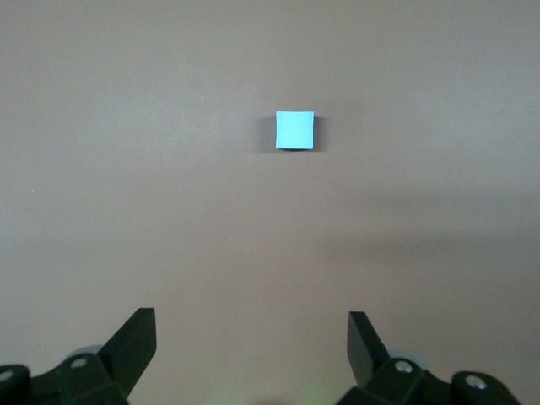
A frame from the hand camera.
<question>In the real world, how wide is the blue block seen at (293, 124)?
Options: 3.4cm | 5.9cm</question>
<answer>5.9cm</answer>
<question>Range to the blue block seen at (293, 124)?
Options: 36.1cm | 53.0cm</question>
<answer>53.0cm</answer>
